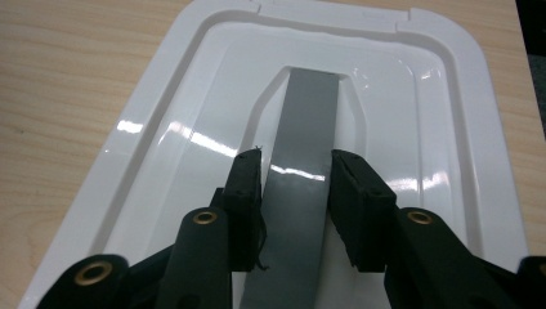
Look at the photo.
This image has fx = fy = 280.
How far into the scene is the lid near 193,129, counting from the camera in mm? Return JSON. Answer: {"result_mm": 136}
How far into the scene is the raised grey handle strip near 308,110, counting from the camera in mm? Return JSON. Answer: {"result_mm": 132}
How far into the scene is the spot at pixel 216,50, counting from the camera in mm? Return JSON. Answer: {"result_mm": 157}
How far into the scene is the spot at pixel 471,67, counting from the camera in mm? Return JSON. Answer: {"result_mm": 142}
